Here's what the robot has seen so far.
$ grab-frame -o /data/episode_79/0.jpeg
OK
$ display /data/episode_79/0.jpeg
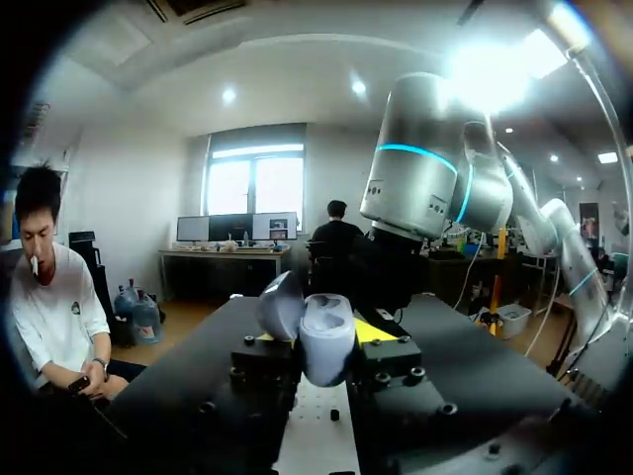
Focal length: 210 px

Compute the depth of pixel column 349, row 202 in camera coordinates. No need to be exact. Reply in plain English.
9 ft from the camera.
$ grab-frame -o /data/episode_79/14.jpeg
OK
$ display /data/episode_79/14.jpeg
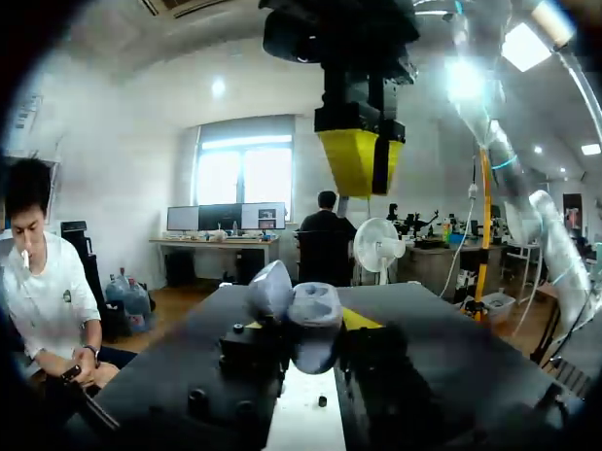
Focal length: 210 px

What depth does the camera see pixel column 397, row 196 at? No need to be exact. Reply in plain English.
9 ft or so.
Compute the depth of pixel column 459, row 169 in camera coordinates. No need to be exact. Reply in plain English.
The depth is 8 ft.
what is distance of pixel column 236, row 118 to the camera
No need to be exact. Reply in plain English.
It's roughly 9 ft from the lens.
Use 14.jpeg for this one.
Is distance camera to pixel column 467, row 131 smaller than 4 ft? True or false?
False.
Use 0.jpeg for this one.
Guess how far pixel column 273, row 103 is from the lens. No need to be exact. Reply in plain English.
The depth is 7 ft.
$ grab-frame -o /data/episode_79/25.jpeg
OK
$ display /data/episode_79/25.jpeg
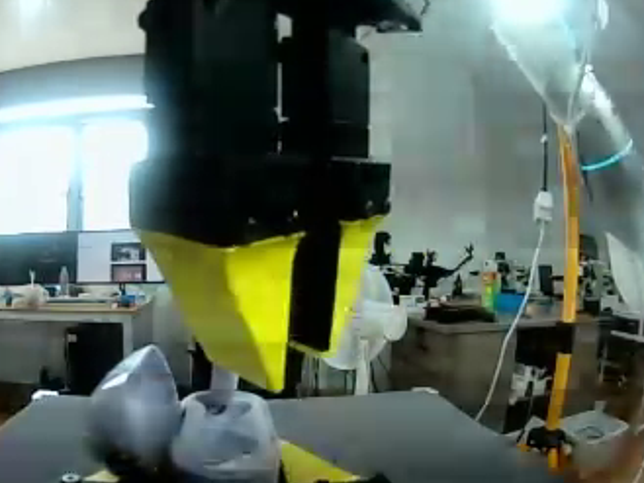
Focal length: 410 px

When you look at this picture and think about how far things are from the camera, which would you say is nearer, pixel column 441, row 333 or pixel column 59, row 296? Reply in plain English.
Pixel column 441, row 333.
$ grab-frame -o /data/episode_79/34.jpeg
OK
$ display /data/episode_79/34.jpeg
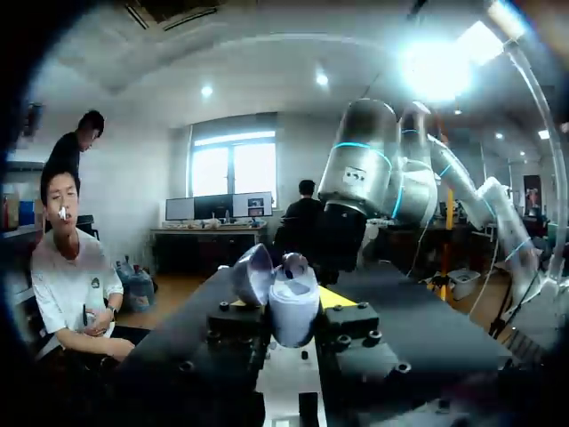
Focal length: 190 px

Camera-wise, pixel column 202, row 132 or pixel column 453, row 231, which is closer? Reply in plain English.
Pixel column 453, row 231 sits closer.
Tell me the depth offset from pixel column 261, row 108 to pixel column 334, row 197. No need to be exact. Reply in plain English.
I'd say -8 ft.
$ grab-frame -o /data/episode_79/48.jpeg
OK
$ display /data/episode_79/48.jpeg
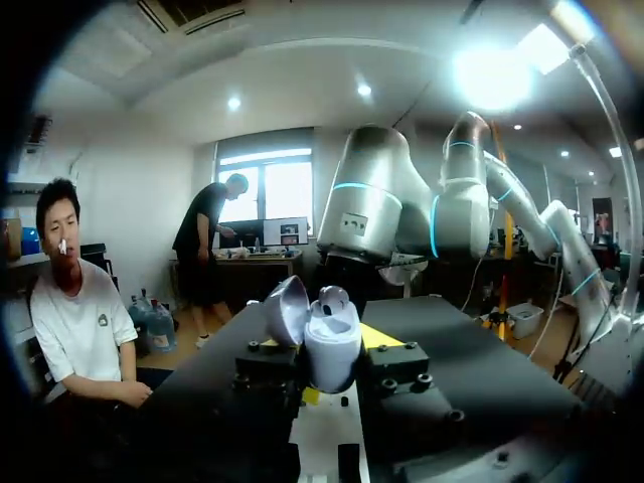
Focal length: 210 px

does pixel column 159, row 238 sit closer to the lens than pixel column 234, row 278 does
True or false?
True.
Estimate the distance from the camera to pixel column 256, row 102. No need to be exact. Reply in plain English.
Roughly 7 ft.
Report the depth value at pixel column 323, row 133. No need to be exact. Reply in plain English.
Roughly 9 ft from the viewpoint.
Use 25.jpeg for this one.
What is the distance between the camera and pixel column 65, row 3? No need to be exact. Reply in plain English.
About 6 ft from the camera.
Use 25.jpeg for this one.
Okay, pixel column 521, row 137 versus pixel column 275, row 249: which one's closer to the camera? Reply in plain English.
Pixel column 275, row 249, I think.
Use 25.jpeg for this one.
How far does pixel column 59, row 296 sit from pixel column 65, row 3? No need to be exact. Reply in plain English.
Roughly 6 ft.
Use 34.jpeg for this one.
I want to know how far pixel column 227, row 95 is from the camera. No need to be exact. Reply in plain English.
Approximately 7 ft.
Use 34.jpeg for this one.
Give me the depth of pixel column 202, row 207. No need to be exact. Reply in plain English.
It's about 8 ft away.
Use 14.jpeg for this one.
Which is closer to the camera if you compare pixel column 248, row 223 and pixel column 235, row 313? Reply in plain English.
That's pixel column 235, row 313.
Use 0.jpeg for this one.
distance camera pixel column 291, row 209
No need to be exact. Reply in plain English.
9 ft.
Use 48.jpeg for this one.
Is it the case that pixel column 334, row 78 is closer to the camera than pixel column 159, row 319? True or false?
False.
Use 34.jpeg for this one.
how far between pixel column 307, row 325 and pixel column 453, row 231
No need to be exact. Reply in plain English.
About 4 ft.
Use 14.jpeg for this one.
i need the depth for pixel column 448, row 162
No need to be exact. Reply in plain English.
It's 8 ft away.
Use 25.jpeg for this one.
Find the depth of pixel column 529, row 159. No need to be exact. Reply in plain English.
I'd estimate 11 ft.
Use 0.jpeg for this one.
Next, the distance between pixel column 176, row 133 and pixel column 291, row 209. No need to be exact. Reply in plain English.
Estimated: 7 ft.
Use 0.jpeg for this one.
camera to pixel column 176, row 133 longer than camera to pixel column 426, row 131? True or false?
True.
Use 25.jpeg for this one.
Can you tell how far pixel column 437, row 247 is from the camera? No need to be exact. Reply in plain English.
The depth is 10 ft.
